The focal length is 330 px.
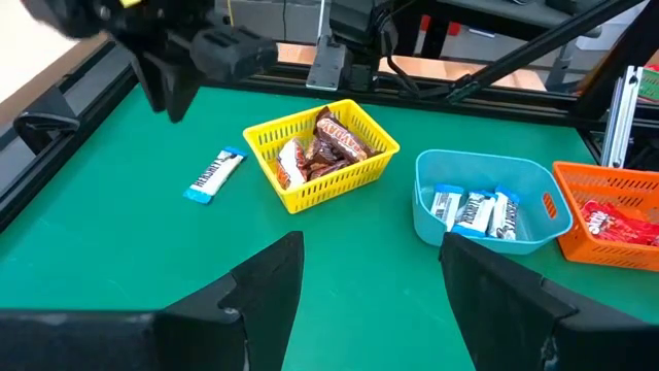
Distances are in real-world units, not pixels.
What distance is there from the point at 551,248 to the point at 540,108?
10.97 inches

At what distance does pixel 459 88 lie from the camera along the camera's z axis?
503mm

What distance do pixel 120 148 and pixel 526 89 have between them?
0.639 meters

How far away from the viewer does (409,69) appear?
61.6 centimetres

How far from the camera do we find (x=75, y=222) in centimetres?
35.6

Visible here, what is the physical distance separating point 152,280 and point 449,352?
28.4cm

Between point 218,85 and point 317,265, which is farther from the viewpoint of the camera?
point 218,85

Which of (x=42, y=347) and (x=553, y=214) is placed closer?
(x=42, y=347)

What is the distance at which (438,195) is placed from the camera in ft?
1.263

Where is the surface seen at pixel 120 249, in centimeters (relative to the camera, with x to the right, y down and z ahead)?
(-21.6, 6.2, 33.8)

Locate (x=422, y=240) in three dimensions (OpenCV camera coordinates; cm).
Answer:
(10.0, 5.7, 36.9)

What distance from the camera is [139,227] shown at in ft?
1.170

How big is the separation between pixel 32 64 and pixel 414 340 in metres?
0.657

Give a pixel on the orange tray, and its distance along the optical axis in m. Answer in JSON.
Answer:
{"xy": [577, 177], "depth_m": 0.399}

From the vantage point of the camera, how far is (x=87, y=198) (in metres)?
0.377

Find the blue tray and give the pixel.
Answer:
(424, 194)

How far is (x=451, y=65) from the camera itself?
0.637 m

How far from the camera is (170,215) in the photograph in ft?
1.211

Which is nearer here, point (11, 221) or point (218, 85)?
point (11, 221)
